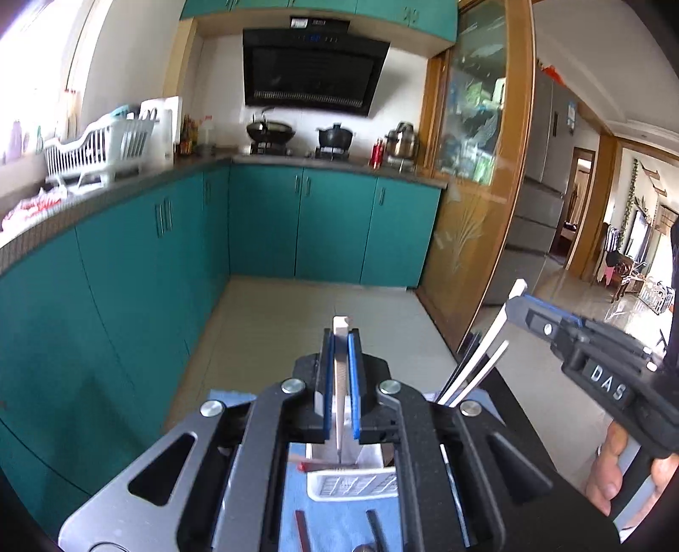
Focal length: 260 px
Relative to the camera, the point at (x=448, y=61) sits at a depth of 1.29 m.
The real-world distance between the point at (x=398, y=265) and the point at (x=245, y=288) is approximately 0.99 m.
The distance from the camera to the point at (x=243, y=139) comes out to 1.62 m.
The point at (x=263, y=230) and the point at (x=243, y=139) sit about 0.77 m from each other.
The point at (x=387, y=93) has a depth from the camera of 1.61 m.
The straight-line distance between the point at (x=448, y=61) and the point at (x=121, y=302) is 2.19 m.
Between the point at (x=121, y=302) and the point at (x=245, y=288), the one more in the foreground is the point at (x=121, y=302).
